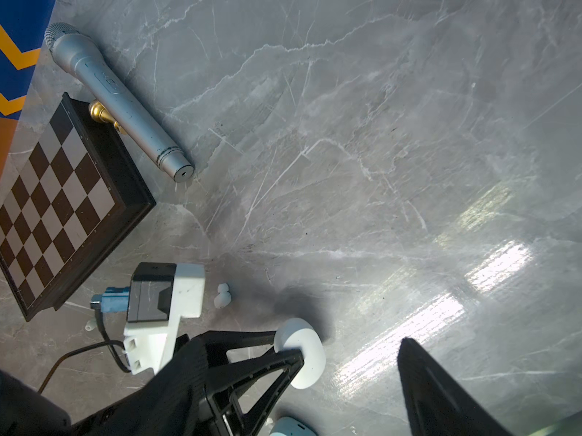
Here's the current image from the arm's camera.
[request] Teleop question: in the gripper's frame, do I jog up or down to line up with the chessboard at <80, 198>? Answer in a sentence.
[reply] Move down.
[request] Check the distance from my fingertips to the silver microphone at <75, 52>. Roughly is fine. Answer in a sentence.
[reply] I'd put it at 38 centimeters.
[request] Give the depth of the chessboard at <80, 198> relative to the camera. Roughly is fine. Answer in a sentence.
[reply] It's roughly 31 centimeters from the lens.
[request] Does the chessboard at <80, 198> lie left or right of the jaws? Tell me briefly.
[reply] Left, no doubt.
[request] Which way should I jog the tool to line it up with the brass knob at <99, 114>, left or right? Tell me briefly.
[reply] Left, as far as I can tell.
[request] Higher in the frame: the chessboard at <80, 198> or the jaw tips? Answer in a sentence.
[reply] The chessboard at <80, 198> is higher in the frame.
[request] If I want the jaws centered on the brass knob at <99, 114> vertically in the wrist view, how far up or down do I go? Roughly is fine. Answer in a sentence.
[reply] Offset is 5 centimeters up.
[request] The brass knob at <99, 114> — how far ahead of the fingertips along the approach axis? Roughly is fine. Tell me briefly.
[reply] About 26 centimeters along the axis.
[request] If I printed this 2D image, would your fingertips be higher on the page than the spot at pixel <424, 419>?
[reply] Yes.
